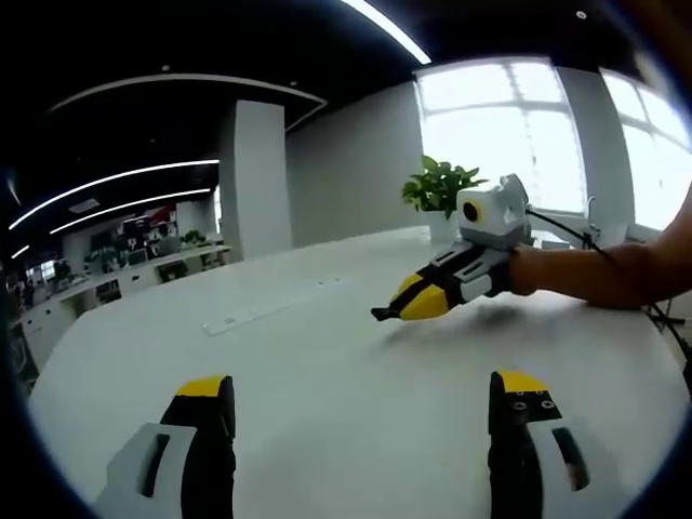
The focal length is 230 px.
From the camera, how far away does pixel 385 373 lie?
0.615 feet

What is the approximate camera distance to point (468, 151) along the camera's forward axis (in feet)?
6.25

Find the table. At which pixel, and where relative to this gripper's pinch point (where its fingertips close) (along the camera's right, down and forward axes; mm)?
[324,367], offset (-28, 40, 79)

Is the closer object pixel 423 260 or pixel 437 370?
pixel 437 370

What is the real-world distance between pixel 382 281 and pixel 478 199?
0.27 metres

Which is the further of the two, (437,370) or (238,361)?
(238,361)

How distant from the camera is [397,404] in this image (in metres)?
0.15

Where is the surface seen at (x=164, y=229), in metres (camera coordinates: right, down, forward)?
(-3.495, -0.768, 3.027)

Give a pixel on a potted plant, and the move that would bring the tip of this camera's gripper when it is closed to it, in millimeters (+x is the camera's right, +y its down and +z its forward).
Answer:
(438, 184), offset (323, -394, 689)

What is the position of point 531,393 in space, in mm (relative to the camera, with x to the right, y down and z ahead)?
(76, 52, 67)

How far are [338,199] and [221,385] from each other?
3045 millimetres

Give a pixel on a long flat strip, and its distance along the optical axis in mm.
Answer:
[270,308], 354 mm

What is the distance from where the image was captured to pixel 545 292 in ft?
0.97

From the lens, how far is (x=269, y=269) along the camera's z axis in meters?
0.64

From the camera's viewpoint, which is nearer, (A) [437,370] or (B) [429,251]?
(A) [437,370]

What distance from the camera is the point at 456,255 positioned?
0.830 feet

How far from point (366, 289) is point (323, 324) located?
0.14 metres

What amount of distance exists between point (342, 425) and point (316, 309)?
217 millimetres

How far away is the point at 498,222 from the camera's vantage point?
198mm

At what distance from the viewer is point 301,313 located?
0.33 metres
